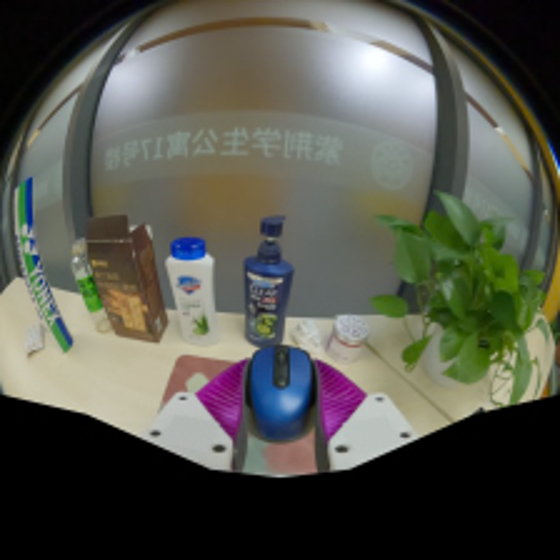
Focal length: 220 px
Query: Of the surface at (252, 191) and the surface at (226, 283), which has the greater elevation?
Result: surface at (252, 191)
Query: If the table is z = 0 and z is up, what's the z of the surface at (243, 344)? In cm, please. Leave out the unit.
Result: 0.0
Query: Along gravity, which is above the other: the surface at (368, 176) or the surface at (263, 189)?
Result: surface at (368, 176)
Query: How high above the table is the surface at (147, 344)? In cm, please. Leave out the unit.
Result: 0.0
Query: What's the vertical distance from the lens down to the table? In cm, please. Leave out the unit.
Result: 32.7
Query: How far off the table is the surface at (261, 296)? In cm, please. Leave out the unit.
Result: 12.5
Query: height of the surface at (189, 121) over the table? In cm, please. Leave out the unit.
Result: 42.3
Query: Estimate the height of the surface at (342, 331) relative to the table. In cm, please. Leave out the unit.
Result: 6.9
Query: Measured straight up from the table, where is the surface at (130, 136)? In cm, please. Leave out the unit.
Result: 41.5
